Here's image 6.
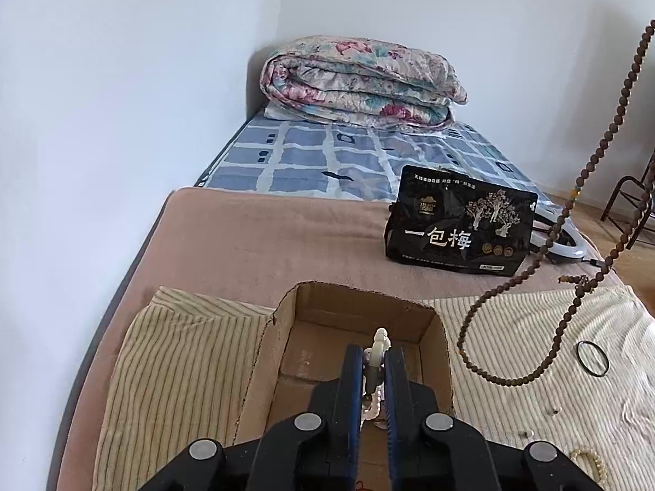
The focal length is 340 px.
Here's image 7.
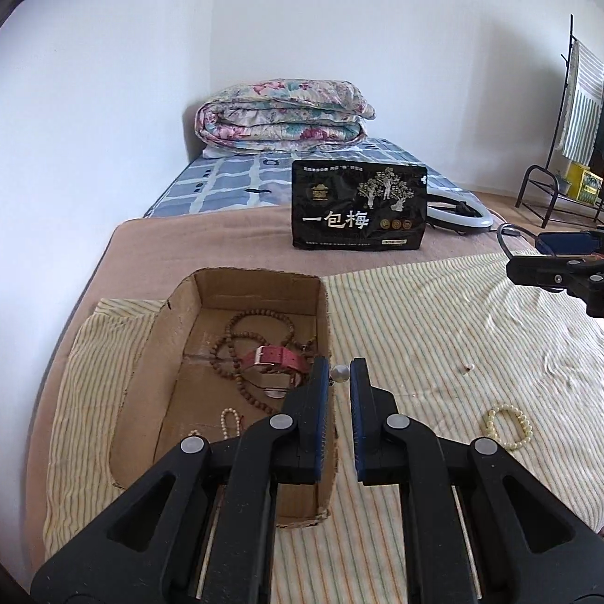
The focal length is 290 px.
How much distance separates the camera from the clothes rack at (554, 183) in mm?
1409
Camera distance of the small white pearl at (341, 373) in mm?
175
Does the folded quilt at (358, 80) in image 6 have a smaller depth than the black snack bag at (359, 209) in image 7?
Nope.
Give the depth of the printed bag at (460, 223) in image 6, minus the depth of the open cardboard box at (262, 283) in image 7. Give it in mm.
179
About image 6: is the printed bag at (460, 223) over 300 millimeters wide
Nope.
